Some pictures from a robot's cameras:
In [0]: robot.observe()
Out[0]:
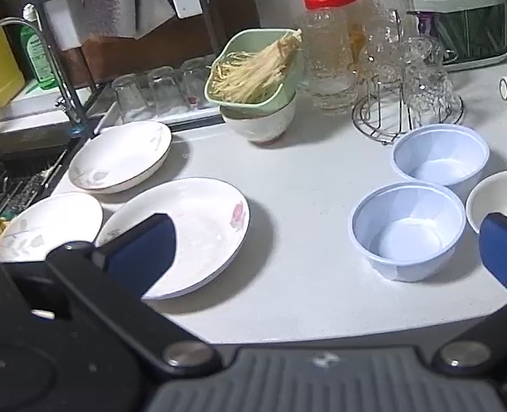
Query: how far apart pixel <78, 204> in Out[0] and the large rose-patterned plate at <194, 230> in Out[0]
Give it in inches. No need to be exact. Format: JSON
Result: {"answer_in": 8}
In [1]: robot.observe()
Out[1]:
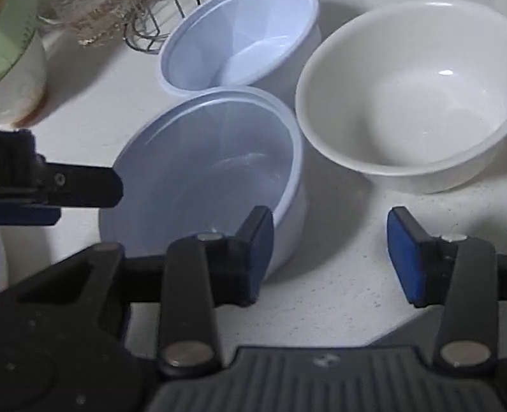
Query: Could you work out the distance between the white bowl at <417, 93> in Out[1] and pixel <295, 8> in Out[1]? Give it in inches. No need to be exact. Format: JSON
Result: {"answer_in": 4}
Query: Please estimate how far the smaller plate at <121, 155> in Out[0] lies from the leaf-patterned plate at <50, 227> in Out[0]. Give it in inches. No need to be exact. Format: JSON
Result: {"answer_in": 7}
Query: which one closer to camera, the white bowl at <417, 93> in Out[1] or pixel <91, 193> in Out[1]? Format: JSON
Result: {"answer": "pixel <91, 193> in Out[1]"}
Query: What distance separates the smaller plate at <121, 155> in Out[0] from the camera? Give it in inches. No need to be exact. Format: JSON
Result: {"answer_in": 31}
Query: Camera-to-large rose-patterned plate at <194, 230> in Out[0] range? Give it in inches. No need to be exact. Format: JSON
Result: {"answer_in": 23}
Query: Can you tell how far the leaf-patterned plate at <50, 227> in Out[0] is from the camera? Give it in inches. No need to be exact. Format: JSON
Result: {"answer_in": 26}
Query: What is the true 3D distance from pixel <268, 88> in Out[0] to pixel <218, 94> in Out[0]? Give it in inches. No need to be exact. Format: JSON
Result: {"answer_in": 3}
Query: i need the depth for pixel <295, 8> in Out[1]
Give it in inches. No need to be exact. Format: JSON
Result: {"answer_in": 12}
